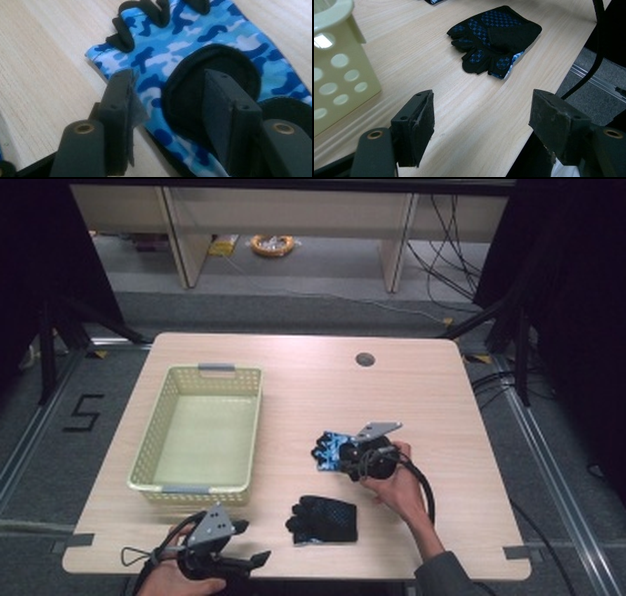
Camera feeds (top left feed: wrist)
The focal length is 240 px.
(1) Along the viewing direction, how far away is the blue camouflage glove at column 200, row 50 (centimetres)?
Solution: 12.5
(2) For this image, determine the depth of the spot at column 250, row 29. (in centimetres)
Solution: 13.2
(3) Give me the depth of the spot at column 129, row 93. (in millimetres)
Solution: 86
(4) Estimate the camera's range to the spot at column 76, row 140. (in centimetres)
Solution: 6.1
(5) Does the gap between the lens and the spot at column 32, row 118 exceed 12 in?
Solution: no
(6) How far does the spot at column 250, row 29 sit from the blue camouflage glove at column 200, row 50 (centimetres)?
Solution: 3.2
